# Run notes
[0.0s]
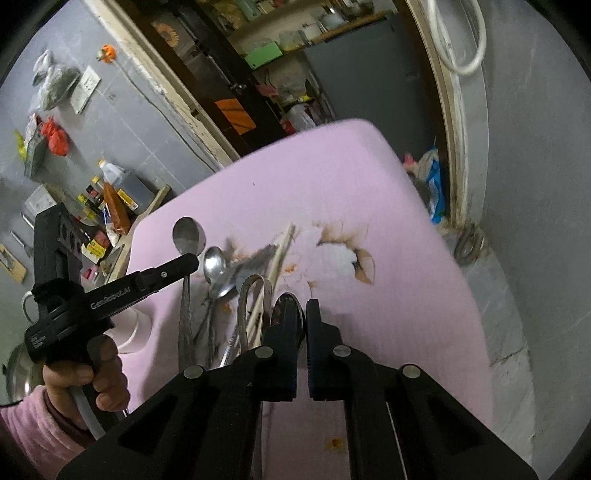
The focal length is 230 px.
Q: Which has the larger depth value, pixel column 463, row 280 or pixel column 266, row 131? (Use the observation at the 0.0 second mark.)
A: That's pixel column 266, row 131.
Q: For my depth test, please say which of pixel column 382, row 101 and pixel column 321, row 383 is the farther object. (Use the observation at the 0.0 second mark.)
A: Pixel column 382, row 101 is more distant.
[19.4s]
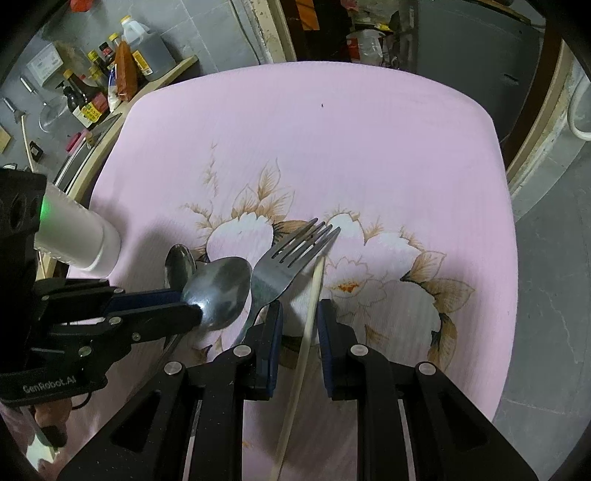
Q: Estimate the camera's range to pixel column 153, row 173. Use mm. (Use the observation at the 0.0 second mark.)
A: Approximately 637 mm.
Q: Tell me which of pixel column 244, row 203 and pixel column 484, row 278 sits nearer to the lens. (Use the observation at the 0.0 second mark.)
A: Pixel column 244, row 203.
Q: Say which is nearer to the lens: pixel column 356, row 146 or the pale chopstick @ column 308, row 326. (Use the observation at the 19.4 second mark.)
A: It looks like the pale chopstick @ column 308, row 326 is nearer.
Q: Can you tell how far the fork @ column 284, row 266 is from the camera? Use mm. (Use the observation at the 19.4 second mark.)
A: 122 mm.
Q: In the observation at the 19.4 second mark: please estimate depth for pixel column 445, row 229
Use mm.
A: It's roughly 118 mm from the lens.
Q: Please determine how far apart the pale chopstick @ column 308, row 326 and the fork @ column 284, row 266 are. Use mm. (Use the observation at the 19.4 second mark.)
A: About 36 mm apart.
